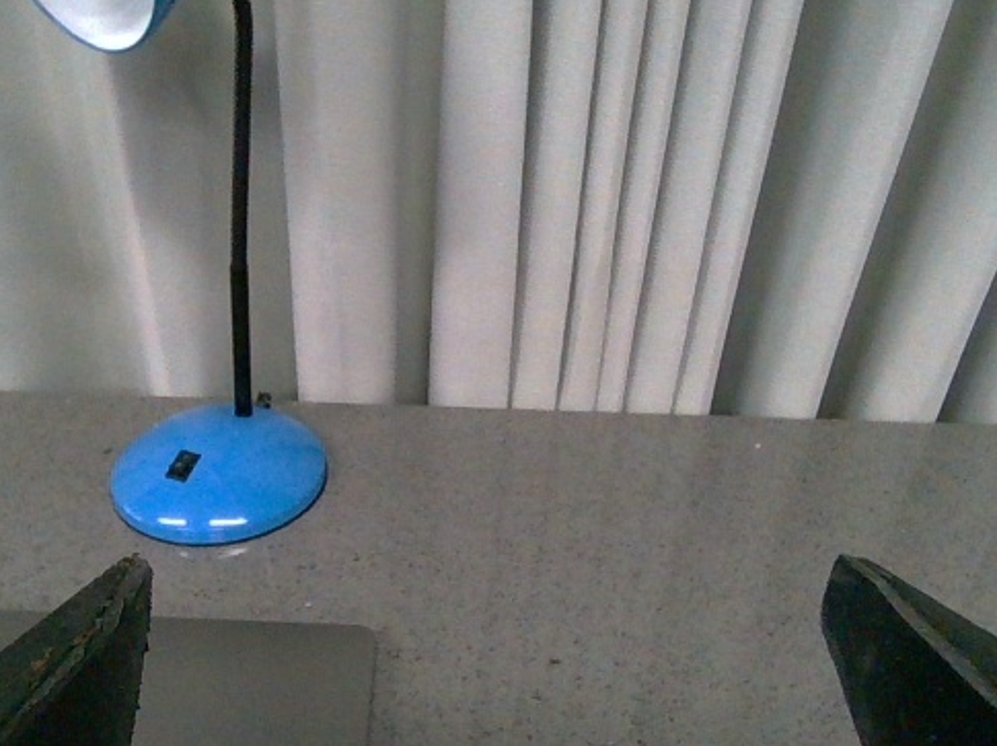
Euclidean distance to the blue gooseneck lamp from fingertips:
432 millimeters.
